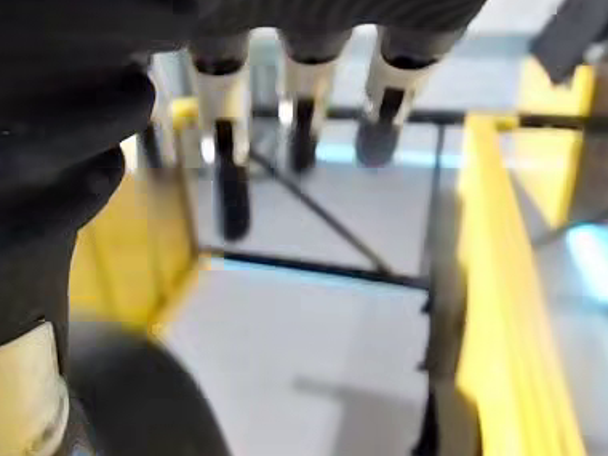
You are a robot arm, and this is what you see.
What's the straight distance from the spot at (76, 440) over to the spot at (175, 368) (meters)? No need to be exact. -> 0.05 m.
Less than 0.052 m between the lens and the spot at (143, 71)? Reply YES or NO. -> NO.
I want to know how far the spot at (154, 32) is from the camera. In meters, please. No need to be exact. -> 0.06 m.
